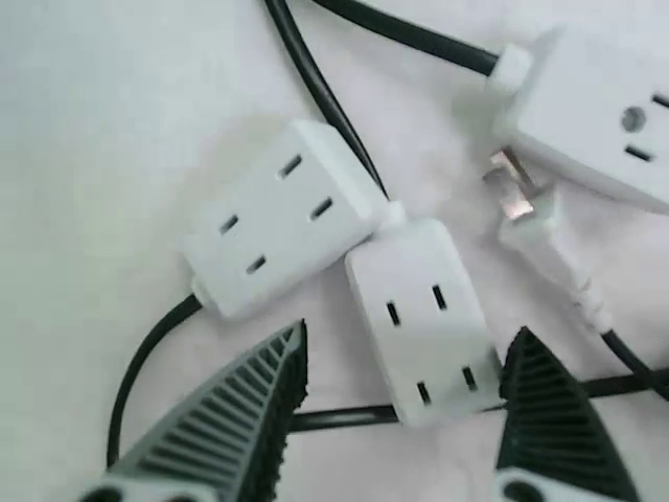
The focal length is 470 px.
| proximity winner the spot at pixel column 39, row 175 vs the loose plug near column 523, row 209 | loose plug near column 523, row 209 |
| farthest of the spot at pixel column 37, row 482 and the spot at pixel column 399, row 99 | spot at pixel column 37, row 482 |
| direct distance the loose plug near column 523, row 209–the spot at pixel column 37, row 482 (m) | 0.175 |
| point-to-point distance the spot at pixel column 39, row 175–the spot at pixel column 31, row 403 (m) | 0.073 |
| depth of the spot at pixel column 443, row 116 (m) | 0.129 |
| distance camera to the spot at pixel column 76, row 317 (m) | 0.146 |
| the spot at pixel column 386, row 442 depth from viewpoint (m) | 0.147 |
| the spot at pixel column 76, row 317 to the spot at pixel column 386, row 442 straight line (m) | 0.103 |
